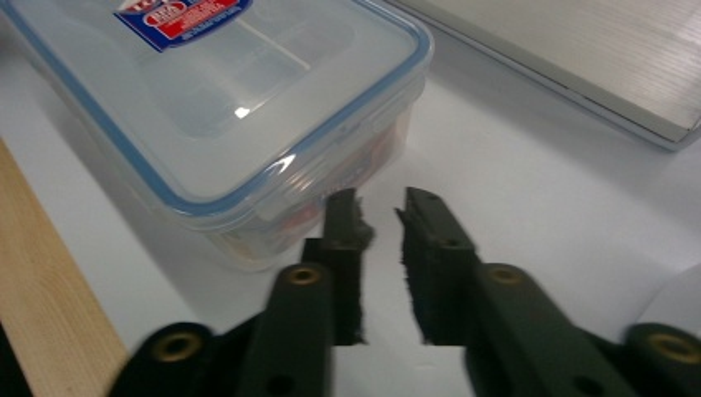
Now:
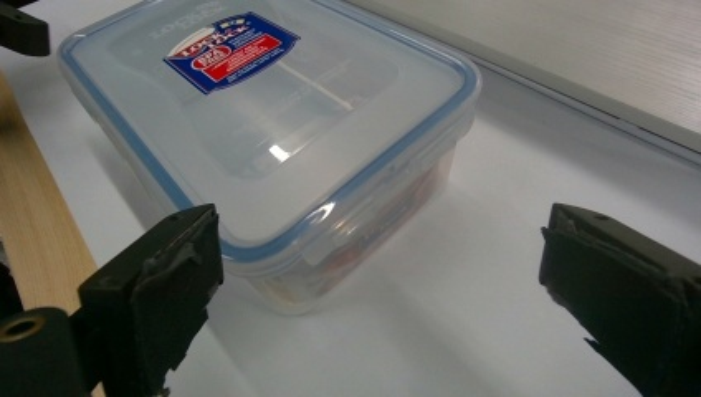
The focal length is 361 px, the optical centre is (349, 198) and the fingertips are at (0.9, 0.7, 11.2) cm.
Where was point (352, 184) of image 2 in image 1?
[304, 143]
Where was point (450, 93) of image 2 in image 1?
[404, 56]
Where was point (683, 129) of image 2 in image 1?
[622, 100]
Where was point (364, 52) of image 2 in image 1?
[323, 12]
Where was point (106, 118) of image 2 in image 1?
[53, 73]
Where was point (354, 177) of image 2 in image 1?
[306, 137]
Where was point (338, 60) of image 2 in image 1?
[297, 19]
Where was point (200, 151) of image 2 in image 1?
[155, 109]
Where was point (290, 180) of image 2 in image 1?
[244, 139]
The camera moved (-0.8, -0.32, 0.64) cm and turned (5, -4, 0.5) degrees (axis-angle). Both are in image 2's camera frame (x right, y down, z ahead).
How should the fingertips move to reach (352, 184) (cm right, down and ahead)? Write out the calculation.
Match in image 1: (304, 143)
Lens distortion: small
Corrected for the turn = (304, 143) rotated by (-5, 4, -0.5) degrees = (329, 175)
Shift in x = 329 - 352 = -23 px
Pixels from centre = 329 - 349 = -20 px
Depth = (focal length * move right - pixels from centre * move ahead) / shift = (361 * (-0.8) - (-20) * 0.64) / (-23) = (-288.8 - (-12.8)) / (-23) = -276 / (-23) = 12.0 cm
Right of the camera = (x - centre x) * depth / focal length = (352 - 349) * 12.0 / 361 = 0.1 cm
Down from the camera = (y - centre y) * depth / focal length = (184 - 198) * 12.0 / 361 = -0.5 cm
From the fingertips = (right, down, depth) - fingertips = (0.1, -0.5, 12.0) - (0.9, 0.7, 11.2) = (-0.8, -1.2, 0.8) cm
Would closing now pinch that exact spot? maybe
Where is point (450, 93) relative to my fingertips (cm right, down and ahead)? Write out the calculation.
Match in image 1: (404, 56)
Lens distortion: small
Corrected for the turn = (404, 56) rotated by (-5, 4, -0.5) degrees = (427, 89)
Shift in x = 427 - 450 = -23 px
Pixels from centre = 427 - 349 = 78 px
Depth = (focal length * move right - pixels from centre * move ahead) / shift = (361 * (-0.8) - 78 * 0.64) / (-23) = (-288.8 - 49.92) / (-23) = -338.72 / (-23) = 14.7 cm
Right of the camera = (x - centre x) * depth / focal length = (450 - 349) * 14.7 / 361 = 4.1 cm
Down from the camera = (y - centre y) * depth / focal length = (93 - 198) * 14.7 / 361 = -4.3 cm
From the fingertips = (right, down, depth) - fingertips = (4.1, -4.3, 14.7) - (0.9, 0.7, 11.2) = (3.2, -5.0, 3.5) cm
Would closing now pinch that exact spot? no
